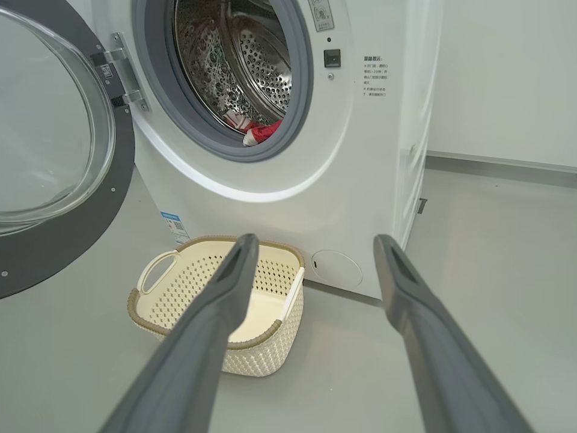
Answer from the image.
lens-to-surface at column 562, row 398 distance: 0.417 m
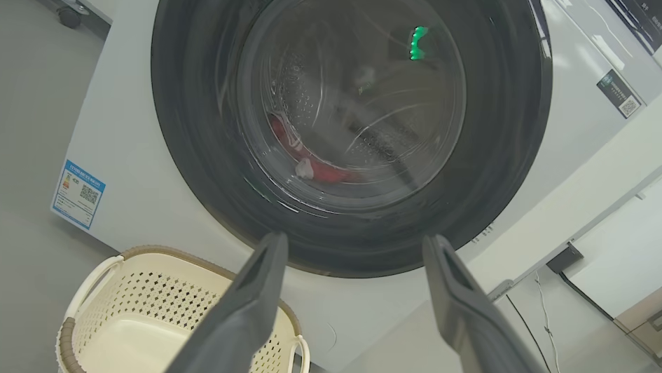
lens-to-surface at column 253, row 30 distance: 0.450 m
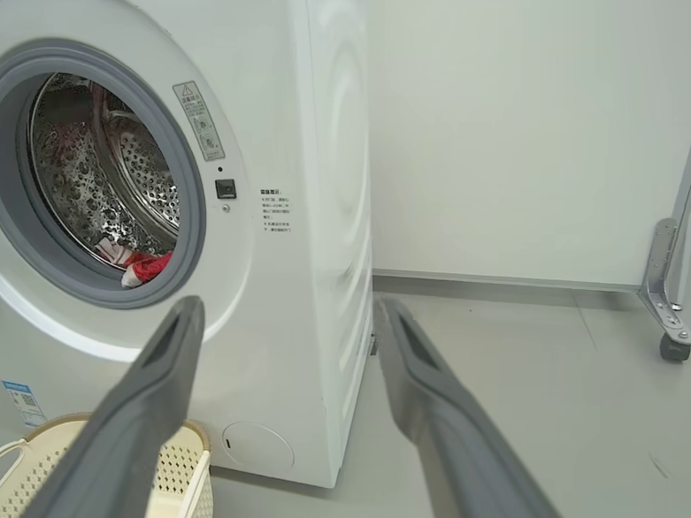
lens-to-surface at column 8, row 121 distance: 0.509 m
